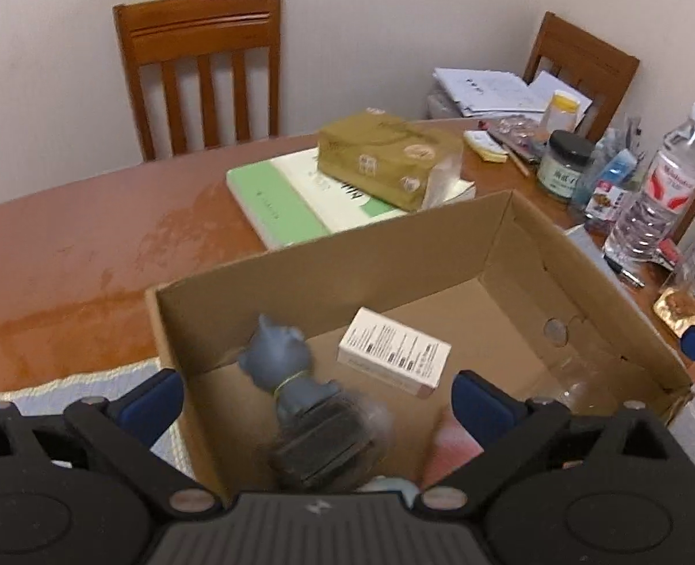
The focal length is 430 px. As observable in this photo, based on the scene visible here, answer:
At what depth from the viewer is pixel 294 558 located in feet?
0.152

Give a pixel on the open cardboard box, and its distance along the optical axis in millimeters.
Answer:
(605, 288), 274 millimeters

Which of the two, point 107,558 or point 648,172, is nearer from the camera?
point 107,558

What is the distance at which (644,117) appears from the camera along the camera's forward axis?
93.4 centimetres

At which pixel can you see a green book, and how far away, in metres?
[289,208], 0.420 metres

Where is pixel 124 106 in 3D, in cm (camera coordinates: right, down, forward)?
(-54.1, -43.3, 88.5)

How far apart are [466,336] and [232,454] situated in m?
0.214

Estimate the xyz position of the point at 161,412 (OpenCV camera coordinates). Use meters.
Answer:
(-0.056, 0.040, 0.118)

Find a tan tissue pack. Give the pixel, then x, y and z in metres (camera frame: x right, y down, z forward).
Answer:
(386, 162), at (0.039, -0.115, 0.401)

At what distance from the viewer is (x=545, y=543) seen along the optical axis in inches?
1.89

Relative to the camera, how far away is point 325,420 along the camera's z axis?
25.1 centimetres

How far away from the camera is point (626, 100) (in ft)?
3.189

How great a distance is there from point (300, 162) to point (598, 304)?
1.135 ft

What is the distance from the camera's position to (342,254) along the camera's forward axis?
0.285 meters

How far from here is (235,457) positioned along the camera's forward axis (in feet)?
0.879

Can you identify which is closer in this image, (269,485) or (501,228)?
(269,485)

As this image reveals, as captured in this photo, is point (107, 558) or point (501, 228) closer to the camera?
point (107, 558)

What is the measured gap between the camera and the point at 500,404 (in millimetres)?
110

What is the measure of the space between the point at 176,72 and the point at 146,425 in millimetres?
980

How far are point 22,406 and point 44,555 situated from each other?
1.036ft
